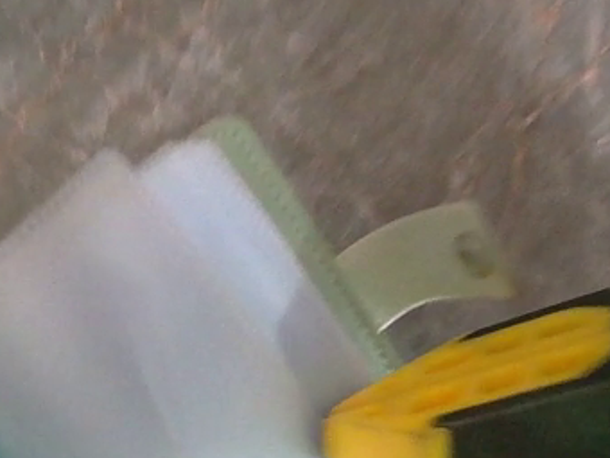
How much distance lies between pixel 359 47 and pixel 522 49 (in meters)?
0.07

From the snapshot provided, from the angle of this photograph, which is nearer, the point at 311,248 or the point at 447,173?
the point at 311,248

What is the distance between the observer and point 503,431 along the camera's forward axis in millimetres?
112

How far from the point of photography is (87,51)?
15.1cm

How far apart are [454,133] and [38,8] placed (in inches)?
4.50

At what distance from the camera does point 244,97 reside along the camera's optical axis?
0.17m

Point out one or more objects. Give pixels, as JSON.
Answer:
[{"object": "clear sleeves", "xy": [133, 354]}]

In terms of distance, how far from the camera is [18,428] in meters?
0.12

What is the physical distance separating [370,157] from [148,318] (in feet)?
0.25

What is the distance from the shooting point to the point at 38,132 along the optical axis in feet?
0.46

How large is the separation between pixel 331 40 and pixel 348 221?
48 millimetres

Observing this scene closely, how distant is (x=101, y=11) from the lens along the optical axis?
0.16 meters

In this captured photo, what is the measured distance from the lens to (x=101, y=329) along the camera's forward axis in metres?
0.13

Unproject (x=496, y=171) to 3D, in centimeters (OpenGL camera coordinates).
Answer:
(5.6, 1.7, -21.1)

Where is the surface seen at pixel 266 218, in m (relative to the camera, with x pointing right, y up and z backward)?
(-0.009, 0.002, -0.162)

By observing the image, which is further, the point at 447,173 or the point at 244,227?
the point at 447,173

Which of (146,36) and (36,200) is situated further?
(146,36)

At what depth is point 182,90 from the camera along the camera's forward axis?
6.34 inches
